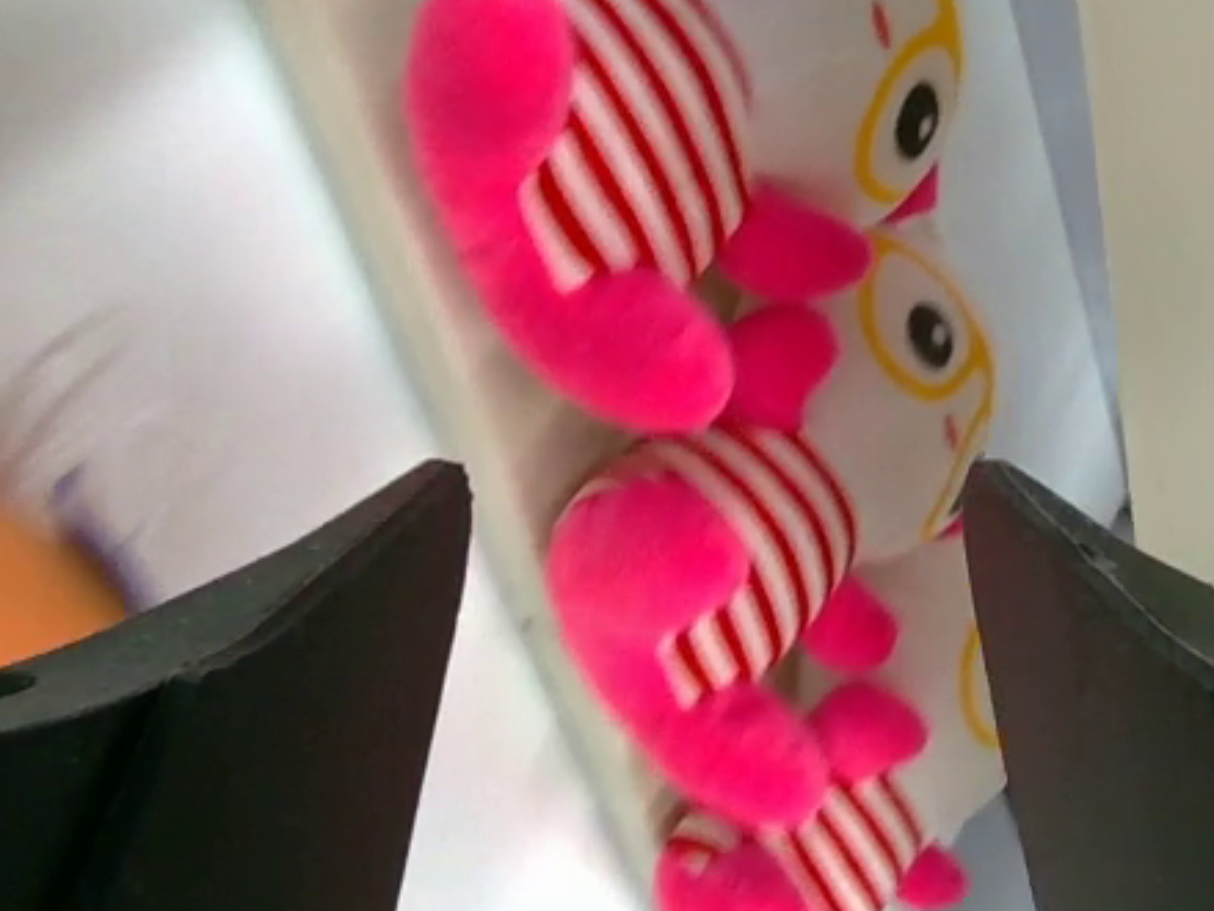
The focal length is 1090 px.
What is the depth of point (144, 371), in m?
0.257
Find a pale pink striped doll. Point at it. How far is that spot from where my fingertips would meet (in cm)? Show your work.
Where the fingertips would meet: at (714, 479), depth ≈ 14.9 cm
Pale pink striped doll: at (702, 559), depth ≈ 26.3 cm
Forward = object depth − fingertip depth = 26.3 − 14.9 = 11.4 cm
Right of the fingertips ≈ -0.6 cm
Down from the fingertips ≈ 3.5 cm
Total distance = √(forward² + right² + down²) = √(11.4² + (-0.6)² + 3.5²) = 11.9 cm
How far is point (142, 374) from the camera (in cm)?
25.6
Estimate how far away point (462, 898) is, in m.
0.349
